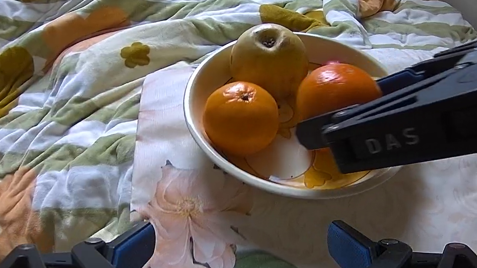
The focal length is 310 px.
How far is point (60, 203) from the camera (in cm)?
43.3
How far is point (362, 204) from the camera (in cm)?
22.2
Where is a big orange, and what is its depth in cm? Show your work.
Pixel: (241, 122)
Opposite edges: (204, 111), (278, 126)
Apparent span = sqrt((278 - 204)^2 + (126 - 111)^2) = 76 px
Actual span: about 5.5 cm
Distance = focal length * actual span / apparent span = 310 * 5.5 / 76 = 22.4 cm
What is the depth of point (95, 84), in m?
0.575
